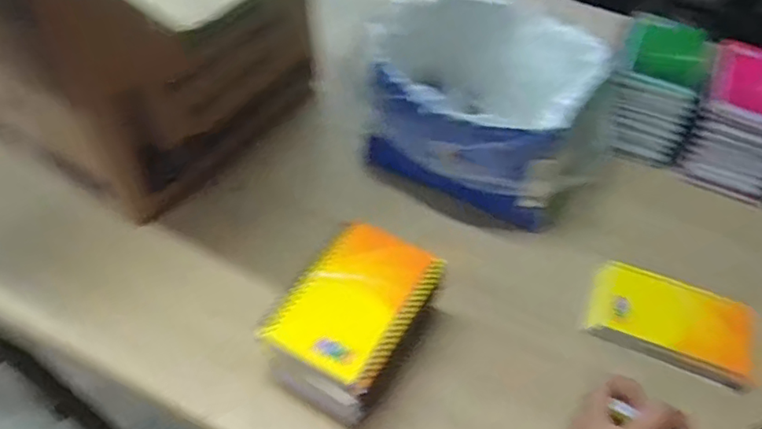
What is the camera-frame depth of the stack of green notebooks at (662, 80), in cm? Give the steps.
Edge pixels: (677, 21), (635, 159)
Actual size parallel to the image plane ≈ 16.8 cm
Size in the image = √((677 − 635)² + (159 − 21)²) = 144 px
Focal length ≈ 580 px
Depth = focal length × actual size ÷ size in the image = 580 × 16.8 ÷ 144 = 67.7 cm
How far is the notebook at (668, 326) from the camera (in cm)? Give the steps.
Edge pixels: (589, 290), (753, 352)
Actual size parallel to the image plane ≈ 16.1 cm
Size in the image = √((753 − 589)² + (352 − 290)²) = 175 px
Depth = focal length × actual size ÷ size in the image = 580 × 16.1 ÷ 175 = 53.4 cm
